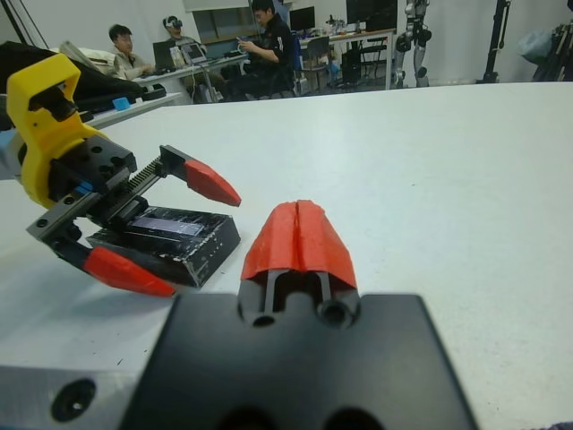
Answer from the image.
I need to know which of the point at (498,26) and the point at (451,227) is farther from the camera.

The point at (498,26).

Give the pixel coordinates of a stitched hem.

Not visible.

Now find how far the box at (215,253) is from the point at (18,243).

About 10.0 in.

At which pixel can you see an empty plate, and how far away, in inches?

Not found.

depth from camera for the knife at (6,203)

Knife not found.

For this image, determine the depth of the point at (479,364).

About 4.7 in.

